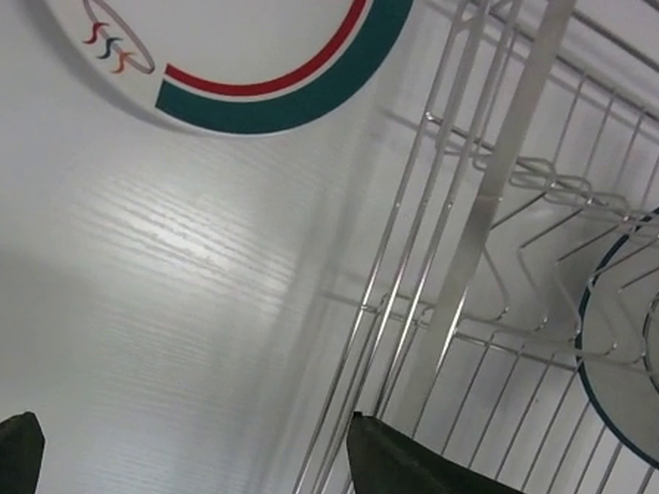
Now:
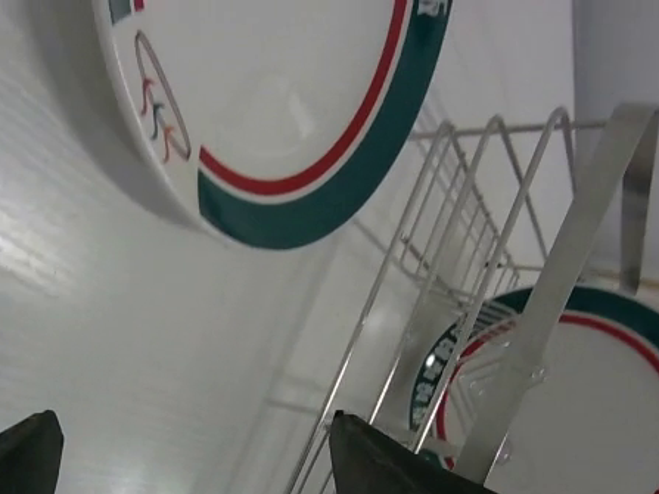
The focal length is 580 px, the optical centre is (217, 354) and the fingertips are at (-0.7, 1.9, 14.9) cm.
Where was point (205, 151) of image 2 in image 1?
[174, 68]
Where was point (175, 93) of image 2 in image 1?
[132, 28]
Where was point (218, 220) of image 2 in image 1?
[203, 121]
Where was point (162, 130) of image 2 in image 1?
[118, 54]
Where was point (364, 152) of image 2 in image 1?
[365, 38]
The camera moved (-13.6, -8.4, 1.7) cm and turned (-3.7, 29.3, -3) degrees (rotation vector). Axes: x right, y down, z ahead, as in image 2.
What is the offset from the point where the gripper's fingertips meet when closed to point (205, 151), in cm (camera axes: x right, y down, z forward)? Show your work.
In image 1: (174, 68)
Lens distortion: small
Corrected for the turn = (174, 68) rotated by (3.7, -29.3, 3) degrees = (-155, -53)
Disparity in x = -155 − 205 = -360 px
Pixels from centre = -155 − 217 = -372 px
Depth = (focal length × move right − pixels from centre × move ahead) / disparity = (580 × (-13.6) − (-372) × 1.7) / (-360) = (-7888 − (-632.4)) / (-360) = -7255.6 / (-360) = 20.2 cm
Right of the camera = (x − centre x) × depth / focal length = (205 − 217) × 20.2 / 580 = -0.4 cm
Down from the camera = (y − centre y) × depth / focal length = (151 − 354) × 20.2 / 580 = -7.1 cm
From the fingertips = (right, down, depth) − fingertips = (-0.4, -7.1, 20.2) − (-0.7, 1.9, 14.9) = (0.3, -9.0, 5.3) cm
If I closed now, would that point be between the fingertips? no
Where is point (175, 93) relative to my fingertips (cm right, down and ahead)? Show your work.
In image 1: (132, 28)
Lens distortion: small
Corrected for the turn = (132, 28) rotated by (3.7, -29.3, 3) degrees = (-218, -127)
Disparity in x = -218 − 175 = -393 px
Pixels from centre = -218 − 217 = -435 px
Depth = (focal length × move right − pixels from centre × move ahead) / disparity = (580 × (-13.6) − (-435) × 1.7) / (-393) = (-7888 − (-739.5)) / (-393) = -7148.5 / (-393) = 18.2 cm
Right of the camera = (x − centre x) × depth / focal length = (175 − 217) × 18.2 / 580 = -1.3 cm
Down from the camera = (y − centre y) × depth / focal length = (93 − 354) × 18.2 / 580 = -8.2 cm
From the fingertips = (right, down, depth) − fingertips = (-1.3, -8.2, 18.2) − (-0.7, 1.9, 14.9) = (-0.6, -10.1, 3.3) cm
If I closed now, would that point be between the fingertips? no
